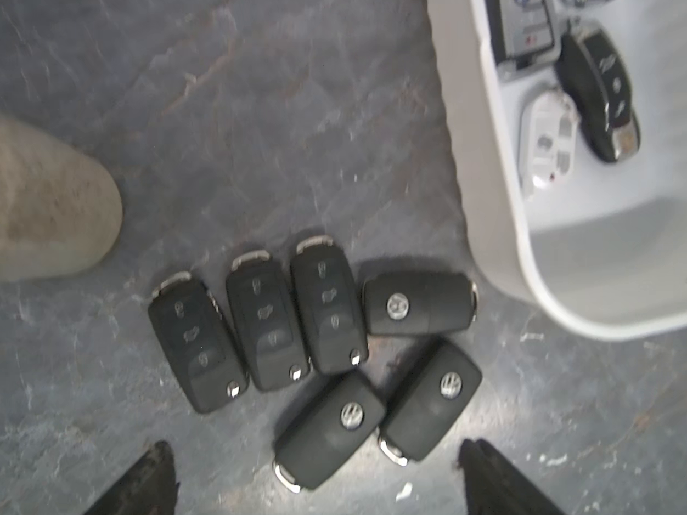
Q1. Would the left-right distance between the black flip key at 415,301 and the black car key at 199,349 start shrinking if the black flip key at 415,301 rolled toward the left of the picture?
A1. yes

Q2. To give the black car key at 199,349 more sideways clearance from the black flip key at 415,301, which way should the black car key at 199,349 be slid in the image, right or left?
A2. left

